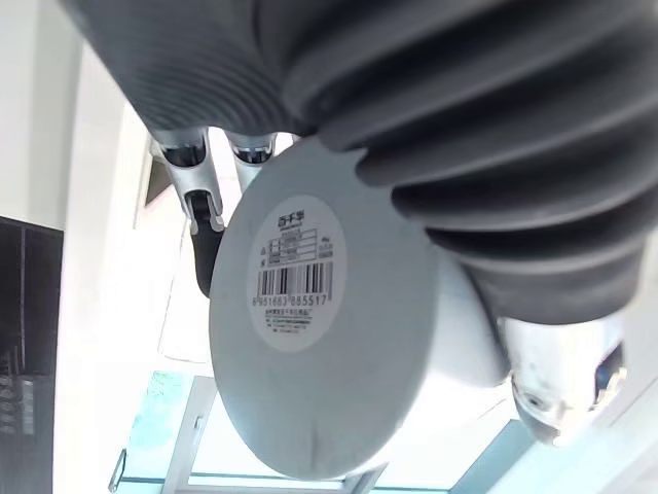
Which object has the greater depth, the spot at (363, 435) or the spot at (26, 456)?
The spot at (26, 456).
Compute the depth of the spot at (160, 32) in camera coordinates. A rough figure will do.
~60mm.
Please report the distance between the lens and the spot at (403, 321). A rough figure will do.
~65mm.
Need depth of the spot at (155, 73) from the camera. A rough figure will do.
~71mm.
